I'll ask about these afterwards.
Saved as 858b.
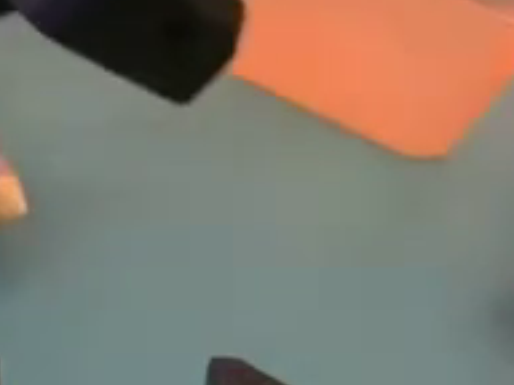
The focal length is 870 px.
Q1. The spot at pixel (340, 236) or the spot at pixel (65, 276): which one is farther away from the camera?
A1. the spot at pixel (340, 236)

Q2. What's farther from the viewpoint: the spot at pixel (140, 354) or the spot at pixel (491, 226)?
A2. the spot at pixel (491, 226)

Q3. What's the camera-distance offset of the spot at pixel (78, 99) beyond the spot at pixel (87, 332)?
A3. 0.081 meters

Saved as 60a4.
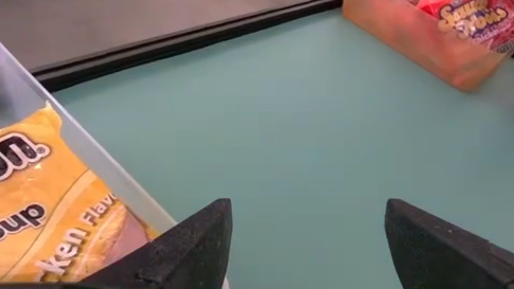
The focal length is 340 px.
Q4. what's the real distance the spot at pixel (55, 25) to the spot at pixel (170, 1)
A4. 0.680 meters

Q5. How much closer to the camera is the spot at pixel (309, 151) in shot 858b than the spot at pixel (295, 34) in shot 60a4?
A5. 0.128 meters

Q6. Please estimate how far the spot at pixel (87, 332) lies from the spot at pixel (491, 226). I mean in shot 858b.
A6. 0.164 meters

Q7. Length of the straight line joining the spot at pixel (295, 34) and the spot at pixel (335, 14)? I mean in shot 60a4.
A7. 0.114 meters

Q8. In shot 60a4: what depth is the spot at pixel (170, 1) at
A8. 2.198 meters

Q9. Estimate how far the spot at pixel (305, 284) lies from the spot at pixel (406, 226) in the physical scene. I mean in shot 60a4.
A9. 0.161 meters

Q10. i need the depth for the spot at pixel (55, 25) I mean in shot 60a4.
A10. 1.815 meters

